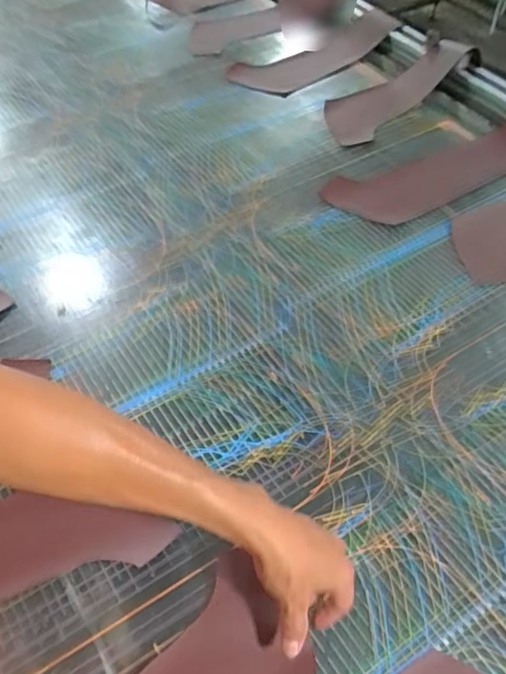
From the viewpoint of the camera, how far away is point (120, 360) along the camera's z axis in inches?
26.54

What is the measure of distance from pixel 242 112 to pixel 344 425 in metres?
0.656

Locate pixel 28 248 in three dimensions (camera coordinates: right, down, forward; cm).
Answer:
(-32.5, -12.6, 79.2)

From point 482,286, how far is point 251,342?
330 millimetres

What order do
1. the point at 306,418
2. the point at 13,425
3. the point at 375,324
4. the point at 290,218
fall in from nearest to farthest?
the point at 13,425
the point at 306,418
the point at 375,324
the point at 290,218

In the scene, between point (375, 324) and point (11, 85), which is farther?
point (11, 85)

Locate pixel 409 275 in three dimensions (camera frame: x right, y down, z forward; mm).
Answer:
(217, -84, 764)

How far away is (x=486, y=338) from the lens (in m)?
0.692

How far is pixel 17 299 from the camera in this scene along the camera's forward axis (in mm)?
735

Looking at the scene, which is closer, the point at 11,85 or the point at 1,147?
the point at 1,147

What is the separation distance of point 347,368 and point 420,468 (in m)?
0.152

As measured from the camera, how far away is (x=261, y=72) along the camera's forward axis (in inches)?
42.38

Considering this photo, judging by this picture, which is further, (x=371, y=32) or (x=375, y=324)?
(x=371, y=32)

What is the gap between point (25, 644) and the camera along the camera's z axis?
46.4 centimetres

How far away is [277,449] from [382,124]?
65.7cm

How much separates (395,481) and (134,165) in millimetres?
654

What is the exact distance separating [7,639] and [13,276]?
47.6cm

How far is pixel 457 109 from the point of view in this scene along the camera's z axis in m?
0.973

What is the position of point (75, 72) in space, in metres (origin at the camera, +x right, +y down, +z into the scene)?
(-0.332, -0.488, 1.058)

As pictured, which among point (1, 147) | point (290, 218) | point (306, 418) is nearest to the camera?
point (306, 418)

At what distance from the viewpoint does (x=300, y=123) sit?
1009 mm

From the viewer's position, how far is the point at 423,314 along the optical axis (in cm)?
71.8

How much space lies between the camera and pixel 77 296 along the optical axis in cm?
74.6
